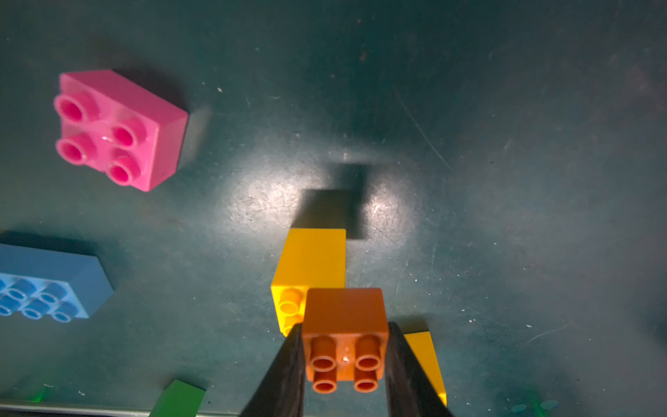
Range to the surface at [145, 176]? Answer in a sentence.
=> The distance from the camera to the surface at [145, 176] comes out to 3.9 in.
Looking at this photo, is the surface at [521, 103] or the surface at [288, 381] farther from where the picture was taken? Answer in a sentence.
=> Looking at the surface at [521, 103] and the surface at [288, 381], the one further back is the surface at [521, 103].
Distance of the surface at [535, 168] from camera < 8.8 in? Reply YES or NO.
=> YES
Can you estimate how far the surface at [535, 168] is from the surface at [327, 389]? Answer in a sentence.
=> The distance separating the surface at [327, 389] and the surface at [535, 168] is roughly 5.2 in.
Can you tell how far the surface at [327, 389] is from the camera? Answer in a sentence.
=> The surface at [327, 389] lies at roughly 3.7 in from the camera.
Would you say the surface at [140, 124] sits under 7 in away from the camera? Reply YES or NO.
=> YES
